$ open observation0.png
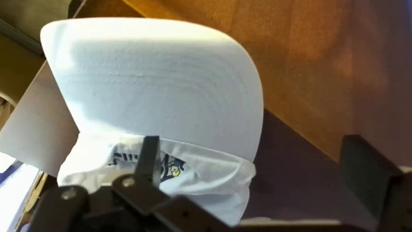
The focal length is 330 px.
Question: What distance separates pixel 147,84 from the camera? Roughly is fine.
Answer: 0.19 m

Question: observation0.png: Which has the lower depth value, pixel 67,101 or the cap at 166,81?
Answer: the cap at 166,81

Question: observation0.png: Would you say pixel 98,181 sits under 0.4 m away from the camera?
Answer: yes

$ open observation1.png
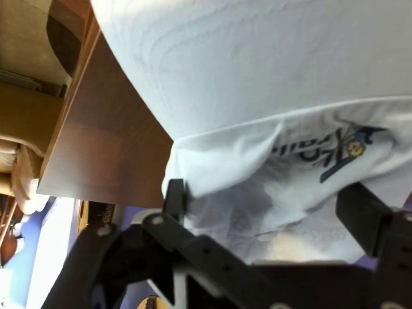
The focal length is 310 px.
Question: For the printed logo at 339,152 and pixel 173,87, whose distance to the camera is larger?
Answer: the printed logo at 339,152

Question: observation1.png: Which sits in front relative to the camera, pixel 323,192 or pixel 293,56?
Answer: pixel 293,56

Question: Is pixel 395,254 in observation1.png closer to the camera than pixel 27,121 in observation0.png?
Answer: yes

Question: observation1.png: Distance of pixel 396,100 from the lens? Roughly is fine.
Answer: 0.12 m

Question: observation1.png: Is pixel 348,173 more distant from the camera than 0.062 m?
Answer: yes

